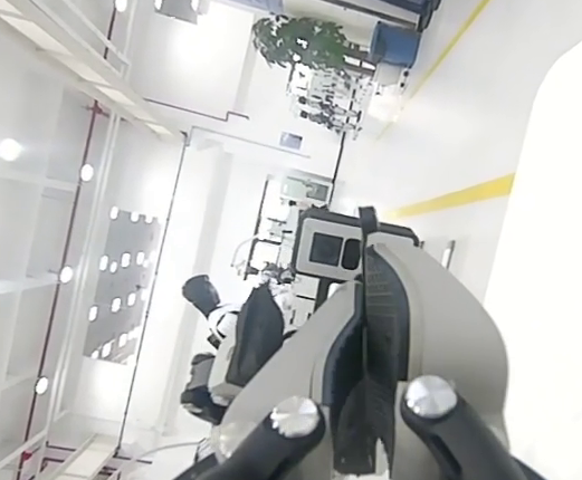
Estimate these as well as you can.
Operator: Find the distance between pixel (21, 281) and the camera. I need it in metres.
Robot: 6.544 m
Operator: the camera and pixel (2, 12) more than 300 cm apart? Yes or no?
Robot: yes
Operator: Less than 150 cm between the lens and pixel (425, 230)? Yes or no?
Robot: no
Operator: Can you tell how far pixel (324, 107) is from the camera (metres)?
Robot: 6.740 m
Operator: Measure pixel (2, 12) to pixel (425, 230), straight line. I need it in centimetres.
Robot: 480.0 cm
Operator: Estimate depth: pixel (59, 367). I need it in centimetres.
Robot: 717.8 cm
